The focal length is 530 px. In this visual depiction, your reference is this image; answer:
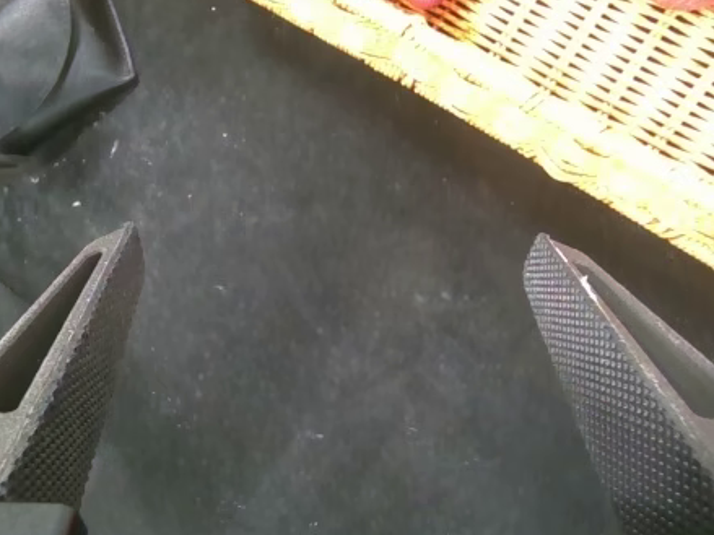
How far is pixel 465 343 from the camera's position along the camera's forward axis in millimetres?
268

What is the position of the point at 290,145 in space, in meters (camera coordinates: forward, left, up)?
(0.284, 0.037, 0.066)

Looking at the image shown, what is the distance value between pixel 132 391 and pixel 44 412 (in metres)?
0.234

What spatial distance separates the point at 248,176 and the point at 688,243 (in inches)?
8.37

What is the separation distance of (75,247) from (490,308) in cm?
23.8

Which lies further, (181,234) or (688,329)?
(181,234)

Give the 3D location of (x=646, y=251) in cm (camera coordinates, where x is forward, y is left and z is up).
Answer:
(25.8, -13.1, 0.7)

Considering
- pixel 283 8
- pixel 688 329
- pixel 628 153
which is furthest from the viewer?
pixel 283 8

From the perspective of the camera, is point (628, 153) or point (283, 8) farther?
point (283, 8)

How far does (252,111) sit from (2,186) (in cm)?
17.1

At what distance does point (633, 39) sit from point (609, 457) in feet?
0.758

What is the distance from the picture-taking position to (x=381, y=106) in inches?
10.95

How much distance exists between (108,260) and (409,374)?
185 millimetres

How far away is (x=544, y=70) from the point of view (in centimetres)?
26.6

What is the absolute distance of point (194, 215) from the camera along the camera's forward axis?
0.291 metres

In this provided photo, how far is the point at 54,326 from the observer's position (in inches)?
3.87

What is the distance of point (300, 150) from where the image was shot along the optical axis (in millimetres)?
284

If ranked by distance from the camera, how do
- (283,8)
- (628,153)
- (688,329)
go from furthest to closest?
(283,8) > (688,329) > (628,153)

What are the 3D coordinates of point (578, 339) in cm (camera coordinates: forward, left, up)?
(10.7, -4.2, -1.4)

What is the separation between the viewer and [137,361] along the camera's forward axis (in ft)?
0.959

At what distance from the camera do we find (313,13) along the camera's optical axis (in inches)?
10.28

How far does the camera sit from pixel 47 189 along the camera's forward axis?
11.99 inches
